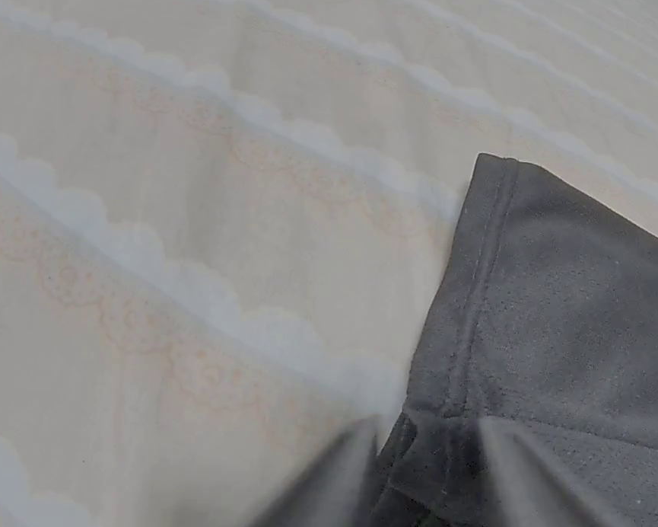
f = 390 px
the surface at <279, 429> camera range: 0.106 m.
camera range to the surface at <145, 60>: 0.177 m.
the surface at <599, 114> farther than the surface at <355, 400> by: 0.084 m.
depth difference (the surface at <297, 69> farther than the surface at <412, 190>): 0.032 m.
sensor-to-surface at <646, 123> distance: 0.198 m.
